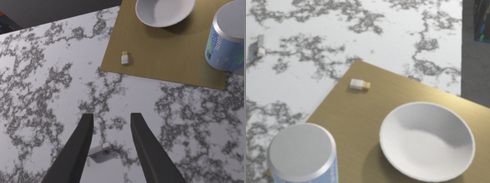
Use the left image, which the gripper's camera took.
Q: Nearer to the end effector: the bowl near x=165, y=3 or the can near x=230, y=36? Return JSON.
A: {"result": "can"}
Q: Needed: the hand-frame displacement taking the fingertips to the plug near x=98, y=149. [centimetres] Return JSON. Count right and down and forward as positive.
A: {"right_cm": -2.5, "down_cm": 16.3, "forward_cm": 17.0}
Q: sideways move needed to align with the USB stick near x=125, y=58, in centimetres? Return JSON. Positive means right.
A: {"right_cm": 3.3}
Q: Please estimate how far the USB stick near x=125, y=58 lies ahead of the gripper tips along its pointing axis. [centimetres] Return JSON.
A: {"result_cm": 27.9}
